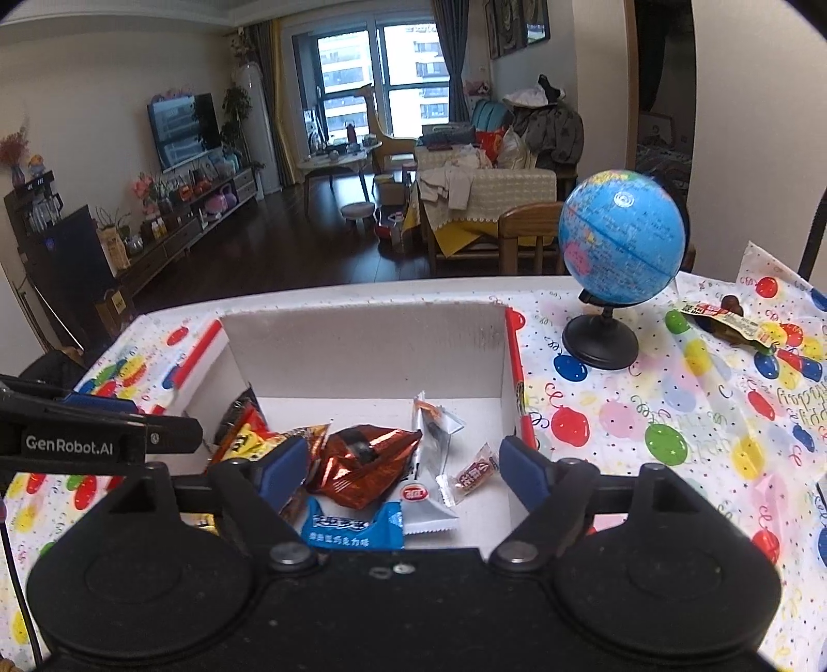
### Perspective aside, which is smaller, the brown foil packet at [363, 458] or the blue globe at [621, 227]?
brown foil packet

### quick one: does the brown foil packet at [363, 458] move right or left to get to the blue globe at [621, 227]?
right

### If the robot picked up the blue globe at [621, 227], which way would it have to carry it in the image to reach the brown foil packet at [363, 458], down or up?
down

